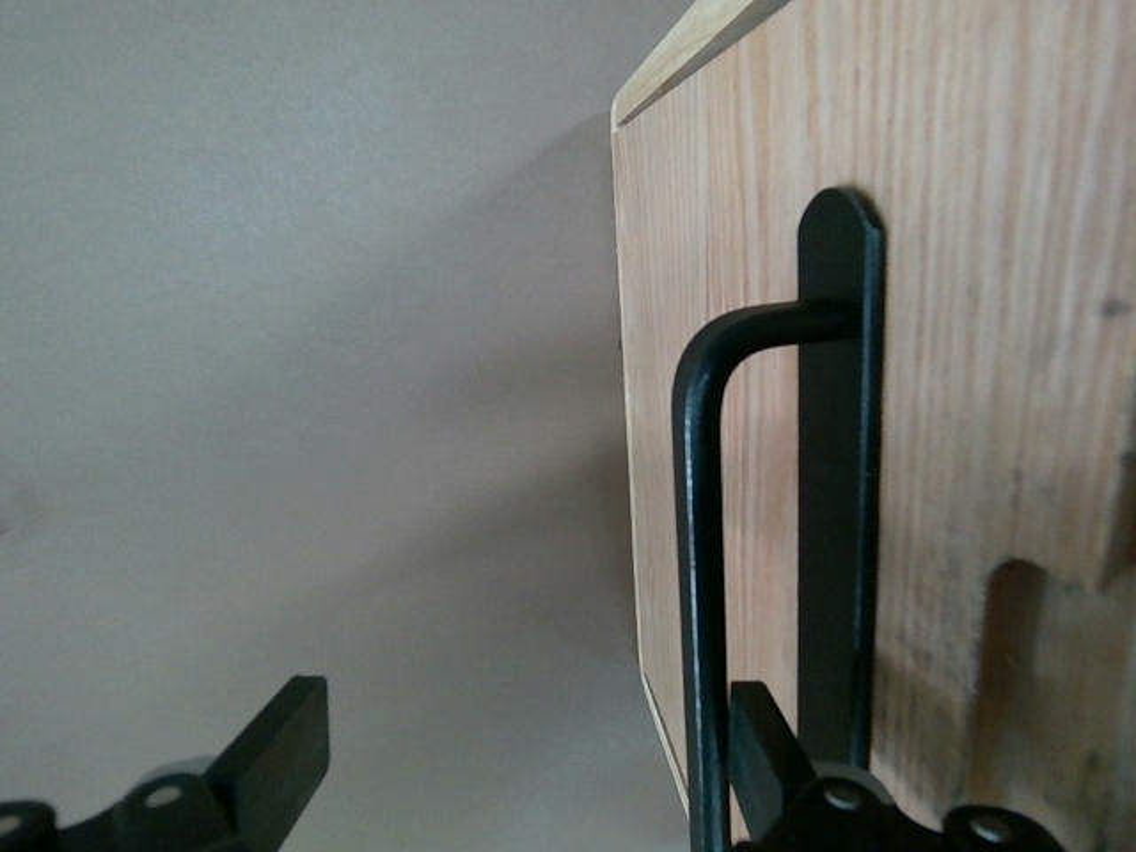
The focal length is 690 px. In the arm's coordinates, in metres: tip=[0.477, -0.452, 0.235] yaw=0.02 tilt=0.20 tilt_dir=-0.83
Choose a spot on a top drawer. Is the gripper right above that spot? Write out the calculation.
Top drawer: at (959, 354)
Spot straight below the gripper: (493, 404)
Offset right in the picture ≈ 0.068 m
Offset up in the picture ≈ 0.079 m
Picture right, in the arm's axes = (cos(yaw), sin(yaw)) = (cos(0.02), sin(0.02)) = (1.000, 0.020)
Picture up, in the arm's axes = (-sin(yaw), cos(yaw)) = (-0.020, 1.000)
Move = offset right × picture right + offset up × picture up = 0.068 × (1.000, 0.020) + 0.079 × (-0.020, 1.000) = (0.066, 0.080) m
Target = tip + move = (0.477, -0.452) + (0.066, 0.080) = (0.543, -0.372) m
Distance to move = √(0.066² + 0.080²) = 0.104 m
Lined up (within 0.02 m)? 0.104 ≥ 0.02, so no
